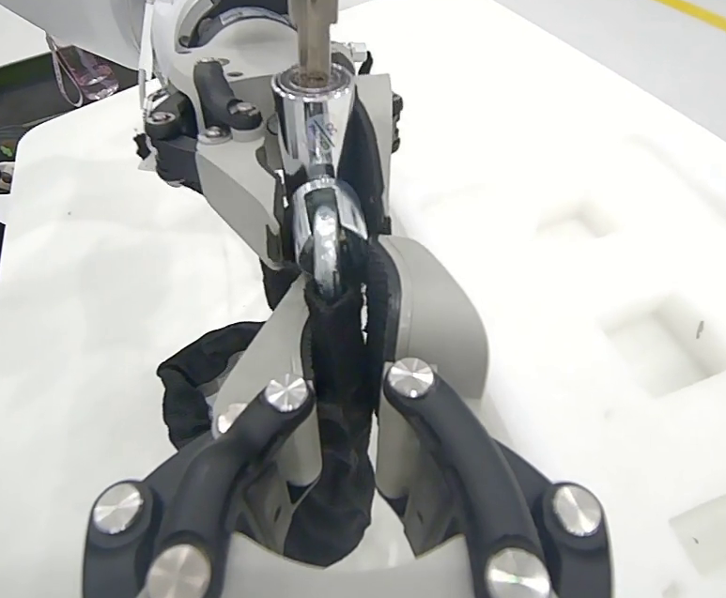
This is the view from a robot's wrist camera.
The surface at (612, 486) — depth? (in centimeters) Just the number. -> 20.0
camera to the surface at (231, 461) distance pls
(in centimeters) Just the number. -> 7.6
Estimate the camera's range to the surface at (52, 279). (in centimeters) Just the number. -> 37.7
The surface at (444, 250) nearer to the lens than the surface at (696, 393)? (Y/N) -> N
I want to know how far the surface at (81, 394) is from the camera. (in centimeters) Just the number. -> 31.2
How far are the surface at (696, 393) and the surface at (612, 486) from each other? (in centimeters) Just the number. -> 6.6
